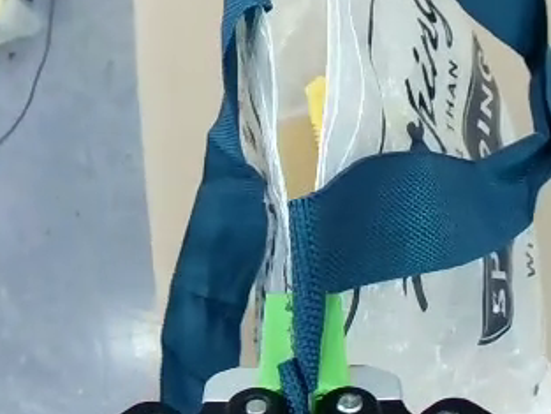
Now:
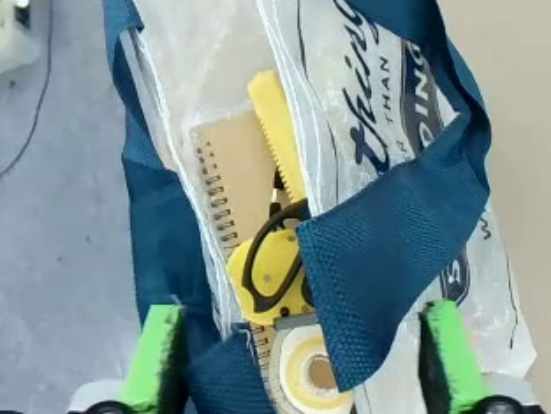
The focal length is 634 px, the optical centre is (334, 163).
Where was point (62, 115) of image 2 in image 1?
[58, 89]
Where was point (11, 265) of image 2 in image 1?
out of view
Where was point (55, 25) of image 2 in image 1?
out of view
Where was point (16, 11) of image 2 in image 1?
out of view
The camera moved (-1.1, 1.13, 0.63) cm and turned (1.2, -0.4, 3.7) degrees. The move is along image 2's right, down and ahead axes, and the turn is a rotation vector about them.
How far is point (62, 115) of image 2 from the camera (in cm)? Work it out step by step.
Same point in image 1: (58, 89)
Lens distortion: too large to triangulate
Depth ≈ 158.6 cm
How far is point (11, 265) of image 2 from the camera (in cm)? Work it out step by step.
Same point in image 1: out of view, so can't triangulate
Depth ≈ 155.9 cm
